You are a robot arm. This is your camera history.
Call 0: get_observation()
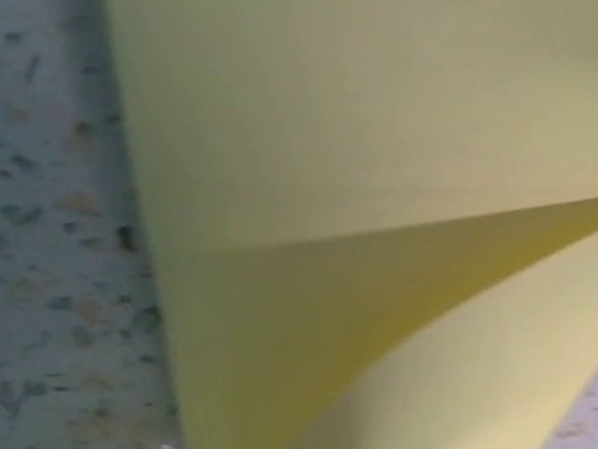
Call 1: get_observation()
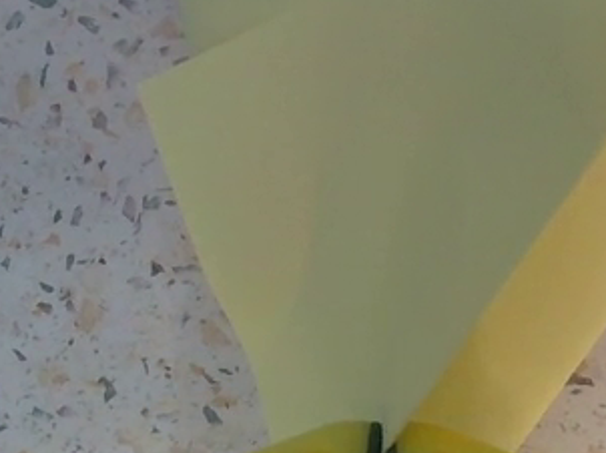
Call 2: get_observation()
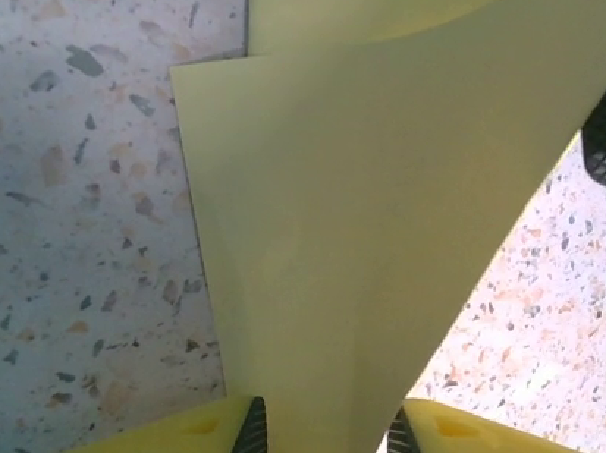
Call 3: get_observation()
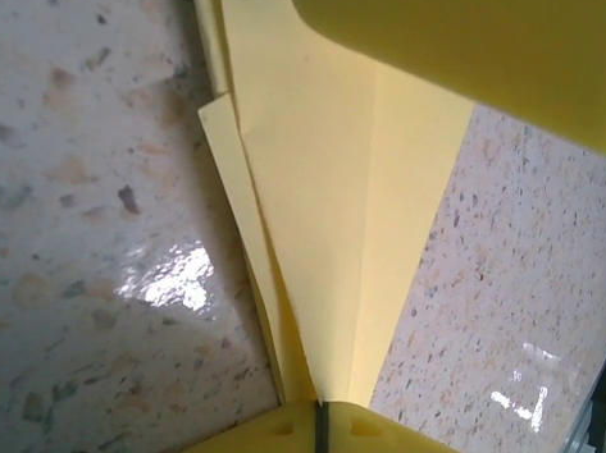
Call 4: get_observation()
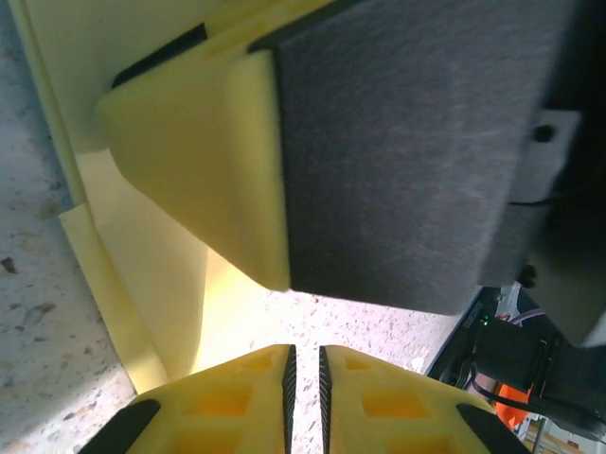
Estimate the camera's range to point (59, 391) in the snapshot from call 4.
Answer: 8.2 centimeters.
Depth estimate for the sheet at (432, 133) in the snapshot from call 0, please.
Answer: 11.5 centimeters.
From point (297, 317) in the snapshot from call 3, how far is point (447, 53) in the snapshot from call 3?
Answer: 5.0 centimeters.
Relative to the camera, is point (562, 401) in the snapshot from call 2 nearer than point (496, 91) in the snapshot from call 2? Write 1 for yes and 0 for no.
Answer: 0
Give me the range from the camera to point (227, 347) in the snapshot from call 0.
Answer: 11.0 centimeters.
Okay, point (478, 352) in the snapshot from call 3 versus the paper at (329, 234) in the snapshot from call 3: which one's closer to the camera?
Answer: The paper at (329, 234) in the snapshot from call 3.
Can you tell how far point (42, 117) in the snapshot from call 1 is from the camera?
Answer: 12.4 centimeters.
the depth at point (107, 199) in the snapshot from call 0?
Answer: 10.2 centimeters.
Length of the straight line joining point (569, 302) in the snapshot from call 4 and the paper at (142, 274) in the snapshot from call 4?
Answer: 9.1 centimeters.
